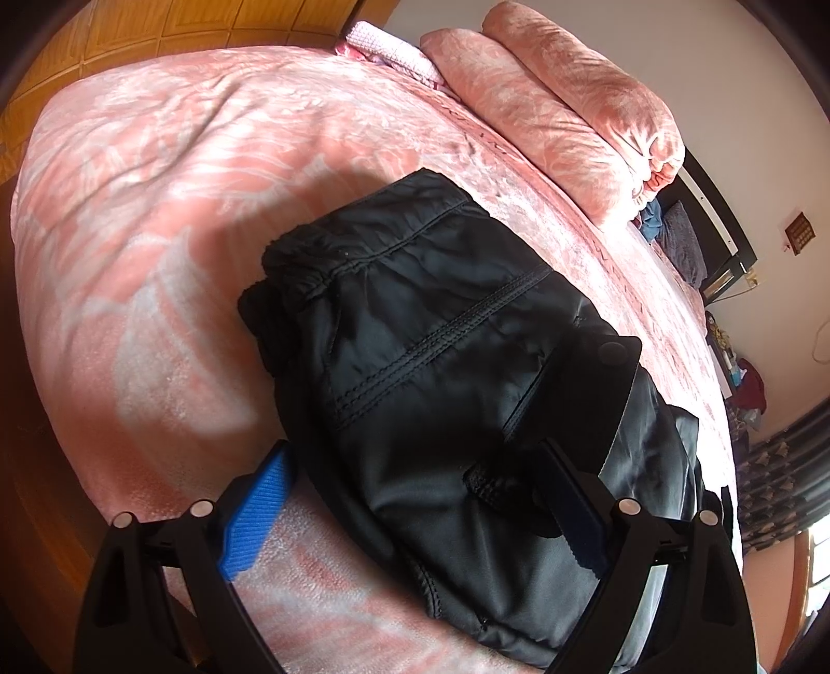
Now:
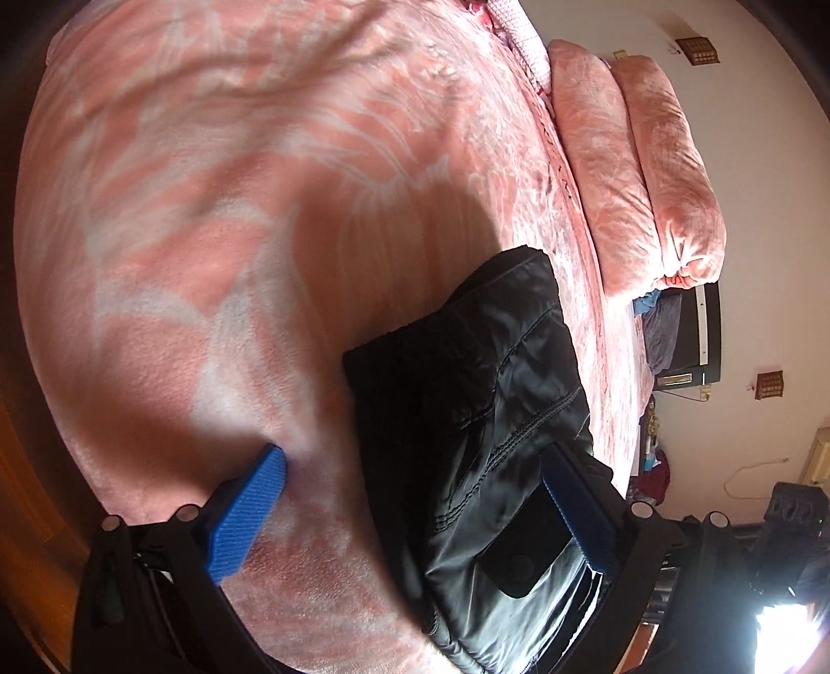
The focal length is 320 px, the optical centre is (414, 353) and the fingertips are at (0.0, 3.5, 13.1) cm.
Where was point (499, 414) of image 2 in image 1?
[405, 297]
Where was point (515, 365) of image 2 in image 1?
[421, 257]
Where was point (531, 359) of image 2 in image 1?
[445, 250]
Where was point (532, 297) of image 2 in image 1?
[421, 201]
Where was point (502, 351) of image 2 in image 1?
[378, 239]
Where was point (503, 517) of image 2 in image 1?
[487, 421]
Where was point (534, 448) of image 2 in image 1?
[503, 337]
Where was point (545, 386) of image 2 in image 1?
[483, 270]
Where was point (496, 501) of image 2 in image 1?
[462, 400]
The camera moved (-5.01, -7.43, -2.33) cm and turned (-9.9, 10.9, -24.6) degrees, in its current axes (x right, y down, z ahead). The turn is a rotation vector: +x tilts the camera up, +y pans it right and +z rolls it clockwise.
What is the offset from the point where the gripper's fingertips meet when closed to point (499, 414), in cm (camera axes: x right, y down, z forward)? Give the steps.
In image 1: (405, 297)
Lens distortion: small
Without the rotation = (405, 297) rotated by (9.9, -10.9, 24.6) degrees = (381, 226)
Disparity in y = 226 - 414 = -188 px
Pixels from centre = 226 - 353 = -127 px
Depth = (focal length * move down - pixels from centre * move ahead) / disparity = (320 * (-7.43) - (-127) * (-2.33)) / (-188) = (-2377.6 - 295.91) / (-188) = -2673.51 / (-188) = 14.2 cm
Right of the camera: about 4.0 cm
Down from the camera: about 2.9 cm
Offset = (right, down, depth) - fingertips = (4.0, 2.9, 14.2) - (0.0, 3.5, 13.1) = (4.0, -0.6, 1.1) cm
Is that point where the fingertips would close? maybe
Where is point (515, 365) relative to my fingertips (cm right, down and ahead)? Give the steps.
In image 1: (421, 257)
Lens distortion: small
Without the rotation = (421, 257) rotated by (9.9, -10.9, 24.6) degrees = (415, 194)
Disparity in y = 194 - 365 = -171 px
Pixels from centre = 194 - 353 = -159 px
Depth = (focal length * move down - pixels from centre * move ahead) / disparity = (320 * (-7.43) - (-159) * (-2.33)) / (-171) = (-2377.6 - 370.47) / (-171) = -2748.07 / (-171) = 16.1 cm
Right of the camera: about 5.3 cm
Down from the camera: about 0.7 cm
Offset = (right, down, depth) - fingertips = (5.3, 0.7, 16.1) - (0.0, 3.5, 13.1) = (5.3, -2.8, 3.0) cm
Is that point where the fingertips would close? no
